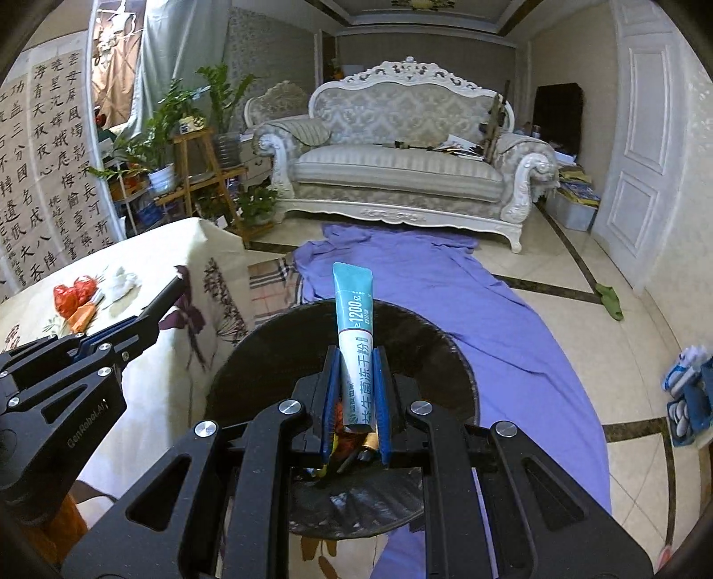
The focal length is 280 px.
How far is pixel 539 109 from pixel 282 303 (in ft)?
13.123

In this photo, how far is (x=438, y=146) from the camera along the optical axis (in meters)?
1.670

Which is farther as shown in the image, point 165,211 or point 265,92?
point 265,92

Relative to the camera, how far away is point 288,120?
5.276 feet

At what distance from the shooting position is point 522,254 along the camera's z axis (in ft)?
4.853

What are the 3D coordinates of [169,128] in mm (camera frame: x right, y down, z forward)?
(-954, -808, 970)

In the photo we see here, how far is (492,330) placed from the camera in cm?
100.4

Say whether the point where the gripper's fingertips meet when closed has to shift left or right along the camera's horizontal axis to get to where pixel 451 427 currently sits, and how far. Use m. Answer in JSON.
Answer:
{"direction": "right", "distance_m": 0.025}

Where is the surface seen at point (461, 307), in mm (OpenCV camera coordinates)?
(446, 85, 1118)

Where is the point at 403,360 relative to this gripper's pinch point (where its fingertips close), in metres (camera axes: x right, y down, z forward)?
(0.058, 0.056, 0.211)

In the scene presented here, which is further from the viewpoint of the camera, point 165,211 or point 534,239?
point 534,239

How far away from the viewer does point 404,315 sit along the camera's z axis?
32.1 centimetres

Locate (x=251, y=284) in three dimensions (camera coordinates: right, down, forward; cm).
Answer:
(-51.9, -1.6, 127.2)

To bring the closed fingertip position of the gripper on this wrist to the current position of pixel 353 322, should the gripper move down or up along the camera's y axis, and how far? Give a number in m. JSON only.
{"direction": "up", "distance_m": 0.020}

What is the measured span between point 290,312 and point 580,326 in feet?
4.371

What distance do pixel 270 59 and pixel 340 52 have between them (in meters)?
2.154

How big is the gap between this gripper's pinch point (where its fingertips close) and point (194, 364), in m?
0.197

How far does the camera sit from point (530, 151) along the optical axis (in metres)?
1.169

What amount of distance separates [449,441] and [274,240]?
5.500 ft

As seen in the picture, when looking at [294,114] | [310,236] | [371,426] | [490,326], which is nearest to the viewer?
[371,426]

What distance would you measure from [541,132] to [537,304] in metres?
2.795

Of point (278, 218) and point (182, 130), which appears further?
point (278, 218)

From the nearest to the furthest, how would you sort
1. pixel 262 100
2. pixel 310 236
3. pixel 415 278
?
pixel 415 278, pixel 310 236, pixel 262 100

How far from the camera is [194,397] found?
0.666ft

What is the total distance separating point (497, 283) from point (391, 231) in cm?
70.2

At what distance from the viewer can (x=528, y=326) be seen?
100.2cm

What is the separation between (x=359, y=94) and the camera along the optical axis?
1778 millimetres
